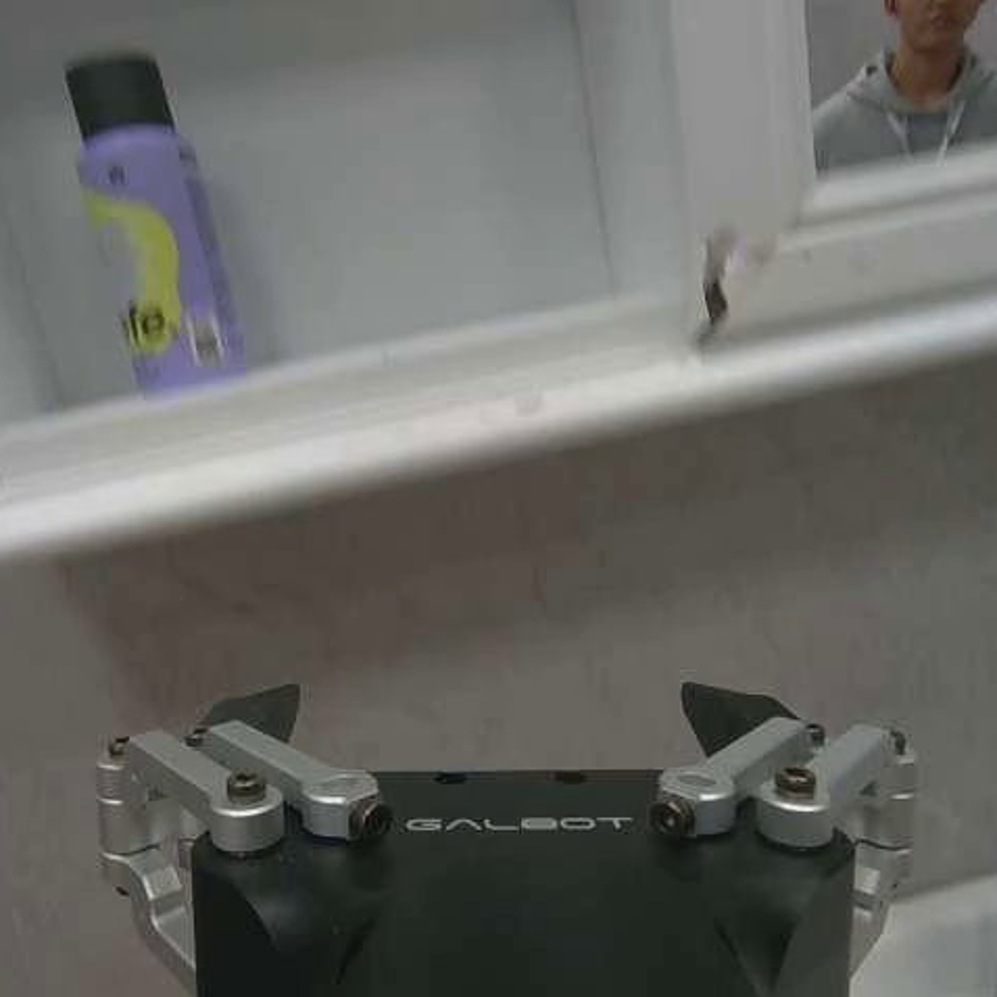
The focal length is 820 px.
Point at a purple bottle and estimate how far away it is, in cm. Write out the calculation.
Pixel: (147, 207)
Edges: (99, 234), (207, 205)
Size in the image = sqrt((207 - 99)^2 + (234 - 205)^2) = 112 px
Real size: about 4.2 cm
Distance from the camera = focal length * real size / size in the image = 820 * 4.2 / 112 = 30.8 cm
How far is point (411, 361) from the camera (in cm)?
30.4
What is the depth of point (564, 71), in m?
0.38
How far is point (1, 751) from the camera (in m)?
0.42
